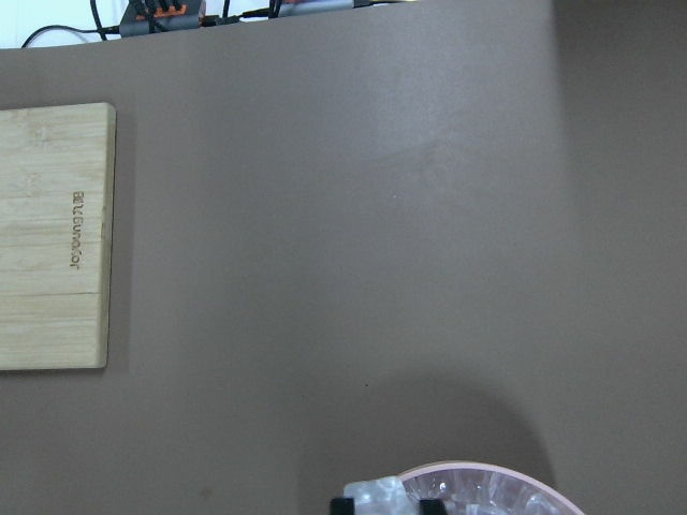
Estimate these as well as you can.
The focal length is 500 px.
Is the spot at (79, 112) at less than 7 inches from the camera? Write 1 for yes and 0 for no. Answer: 0
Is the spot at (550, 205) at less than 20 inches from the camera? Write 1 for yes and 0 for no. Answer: 1
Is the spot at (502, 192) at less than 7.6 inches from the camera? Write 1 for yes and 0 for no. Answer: 0
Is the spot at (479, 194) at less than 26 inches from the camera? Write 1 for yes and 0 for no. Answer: 1
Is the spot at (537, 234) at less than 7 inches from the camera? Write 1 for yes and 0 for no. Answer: 0
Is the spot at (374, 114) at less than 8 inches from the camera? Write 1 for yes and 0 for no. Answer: 0
